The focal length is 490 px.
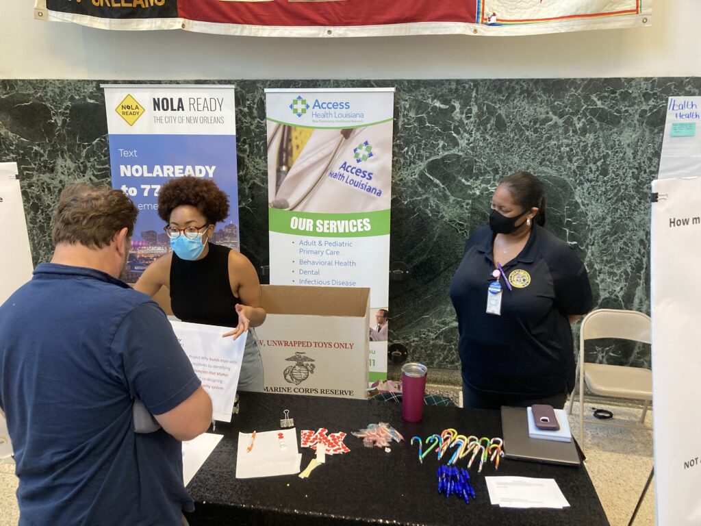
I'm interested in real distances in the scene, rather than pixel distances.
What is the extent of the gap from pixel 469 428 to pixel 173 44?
318 centimetres

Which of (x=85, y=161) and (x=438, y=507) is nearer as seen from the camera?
(x=438, y=507)

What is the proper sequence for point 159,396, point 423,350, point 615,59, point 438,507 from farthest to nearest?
1. point 423,350
2. point 615,59
3. point 438,507
4. point 159,396

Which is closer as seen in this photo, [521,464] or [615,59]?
[521,464]

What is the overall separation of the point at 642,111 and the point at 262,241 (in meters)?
2.60

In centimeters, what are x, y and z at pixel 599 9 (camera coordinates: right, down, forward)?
(140, -143, 276)

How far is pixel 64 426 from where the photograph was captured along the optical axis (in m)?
1.01

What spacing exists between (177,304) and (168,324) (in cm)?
101

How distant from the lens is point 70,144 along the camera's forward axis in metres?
3.56

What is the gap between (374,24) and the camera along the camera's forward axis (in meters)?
2.98

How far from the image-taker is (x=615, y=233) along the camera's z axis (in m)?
3.17

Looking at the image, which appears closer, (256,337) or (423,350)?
(256,337)

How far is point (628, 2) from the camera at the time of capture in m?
2.75

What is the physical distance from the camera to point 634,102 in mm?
2998

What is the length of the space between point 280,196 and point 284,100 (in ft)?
2.05

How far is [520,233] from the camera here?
201cm

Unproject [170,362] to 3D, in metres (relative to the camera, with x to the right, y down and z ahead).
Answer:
(-0.38, 0.21, 1.03)

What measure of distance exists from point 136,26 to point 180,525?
10.2 feet

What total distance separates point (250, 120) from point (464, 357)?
2236mm

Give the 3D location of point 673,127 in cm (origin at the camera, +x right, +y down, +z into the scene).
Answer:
(197, -83, 299)

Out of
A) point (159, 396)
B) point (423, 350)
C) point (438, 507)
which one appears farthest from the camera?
point (423, 350)

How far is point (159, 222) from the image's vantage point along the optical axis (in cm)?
340

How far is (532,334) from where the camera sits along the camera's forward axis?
6.18ft
